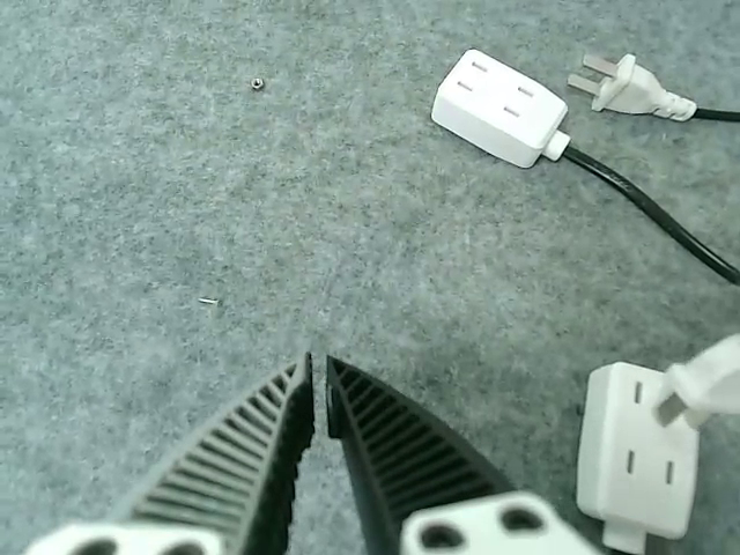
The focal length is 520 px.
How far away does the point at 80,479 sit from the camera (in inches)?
6.63

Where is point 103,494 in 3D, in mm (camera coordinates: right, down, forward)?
(-80, 70, 166)

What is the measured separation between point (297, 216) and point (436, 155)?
58 mm

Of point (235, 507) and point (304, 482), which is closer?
point (235, 507)

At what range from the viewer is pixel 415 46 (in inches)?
8.77

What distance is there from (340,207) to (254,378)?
69mm

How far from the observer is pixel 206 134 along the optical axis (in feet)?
0.697

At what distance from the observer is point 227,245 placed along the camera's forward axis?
0.194m

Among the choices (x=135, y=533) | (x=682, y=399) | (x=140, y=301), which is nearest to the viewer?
(x=135, y=533)

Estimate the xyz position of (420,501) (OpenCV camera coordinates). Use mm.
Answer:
(9, 35, 81)

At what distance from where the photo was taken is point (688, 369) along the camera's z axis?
14.1cm

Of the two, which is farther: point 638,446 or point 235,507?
point 638,446

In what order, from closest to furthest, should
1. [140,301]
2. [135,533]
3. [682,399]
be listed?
[135,533] < [682,399] < [140,301]

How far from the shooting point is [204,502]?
0.081 m

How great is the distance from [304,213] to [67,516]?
0.125 meters

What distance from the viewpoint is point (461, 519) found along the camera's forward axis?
7.3 cm

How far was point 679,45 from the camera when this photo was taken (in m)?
0.215

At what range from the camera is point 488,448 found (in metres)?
0.166

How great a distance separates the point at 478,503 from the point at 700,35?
22.8cm

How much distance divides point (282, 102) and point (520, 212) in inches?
4.13

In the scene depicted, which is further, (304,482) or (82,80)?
(82,80)

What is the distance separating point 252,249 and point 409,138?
0.075 meters

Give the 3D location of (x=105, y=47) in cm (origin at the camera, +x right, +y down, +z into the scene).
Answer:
(-11.0, -9.7, 23.0)
